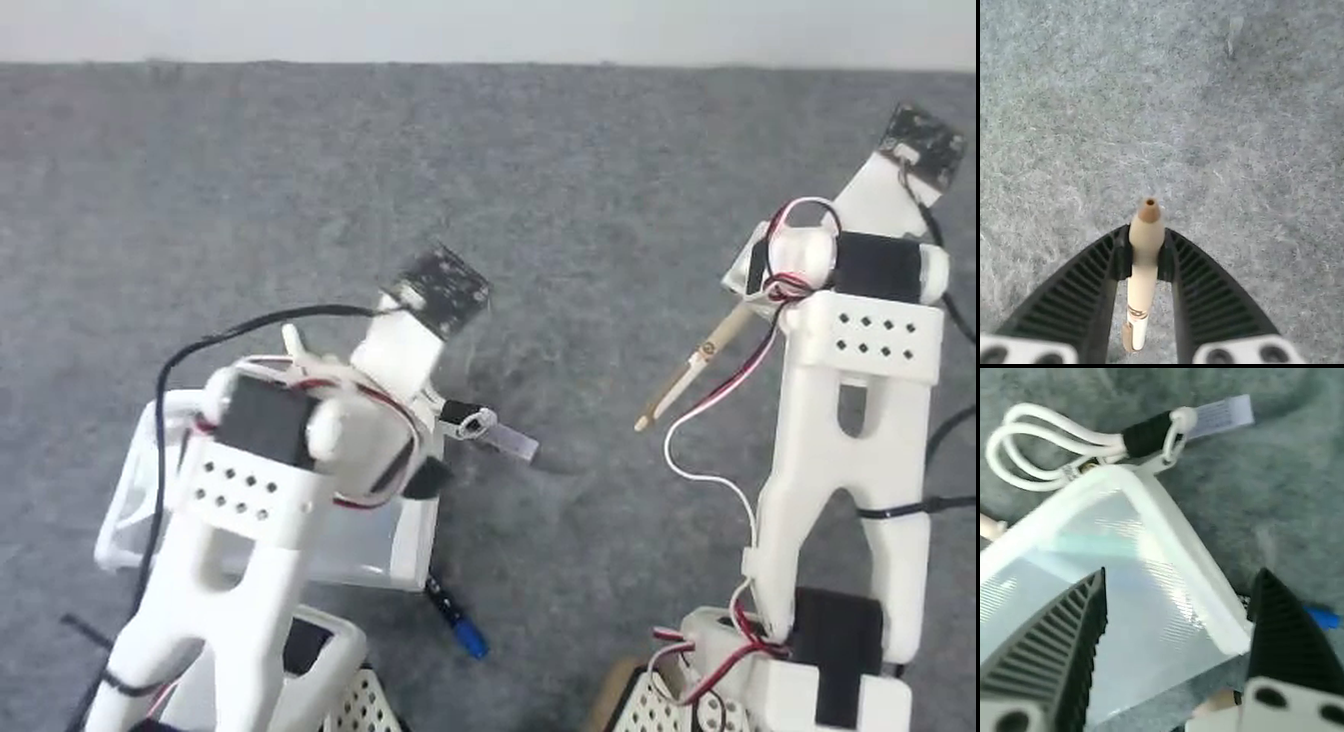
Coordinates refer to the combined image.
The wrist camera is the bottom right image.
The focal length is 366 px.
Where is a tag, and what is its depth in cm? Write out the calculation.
Position in the image: (1222, 413)
Edge pixels: (1214, 402), (1223, 431)
Span in the image = sqrt((1223 - 1214)**2 + (431 - 402)**2) = 30 px
Actual span ~ 1.6 cm
Depth = focal length * actual span / span in the image = 366 * 1.6 / 30 = 19.5 cm
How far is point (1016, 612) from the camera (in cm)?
23.8
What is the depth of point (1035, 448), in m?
0.218
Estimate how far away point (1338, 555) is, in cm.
21.8
